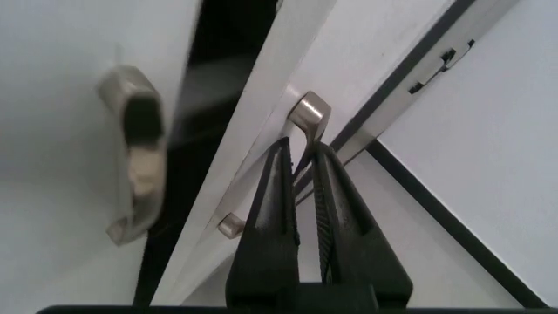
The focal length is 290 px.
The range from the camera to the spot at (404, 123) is 1.184 m.
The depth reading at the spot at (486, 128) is 1.006 m.
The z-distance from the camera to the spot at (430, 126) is 1.125 m.
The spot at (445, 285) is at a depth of 1.089 m.
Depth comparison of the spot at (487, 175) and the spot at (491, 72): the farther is the spot at (487, 175).
